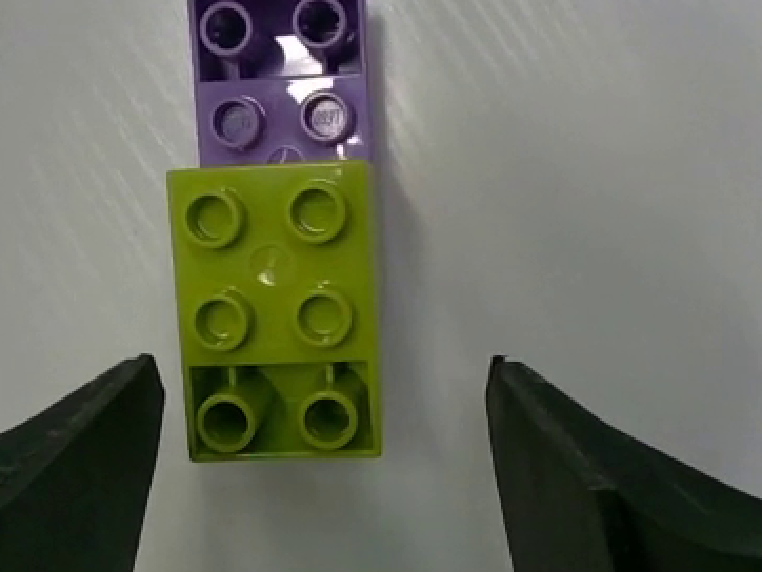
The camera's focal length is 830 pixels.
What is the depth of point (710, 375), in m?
0.164
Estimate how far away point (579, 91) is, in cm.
15.9
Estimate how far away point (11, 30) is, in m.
0.166
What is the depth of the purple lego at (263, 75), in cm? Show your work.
Real span ≈ 3.0 cm
Opposite edges: (197, 80), (367, 68)
Apparent span = sqrt((367 - 197)^2 + (80 - 68)^2) = 170 px
Distance = focal length * real span / apparent span = 830 * 3.0 / 170 = 14.6 cm
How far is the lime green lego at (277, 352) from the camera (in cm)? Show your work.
Real span ≈ 4.8 cm
Opposite edges: (268, 166), (283, 456)
Apparent span = sqrt((283 - 268)^2 + (456 - 166)^2) = 290 px
Distance = focal length * real span / apparent span = 830 * 4.8 / 290 = 13.7 cm
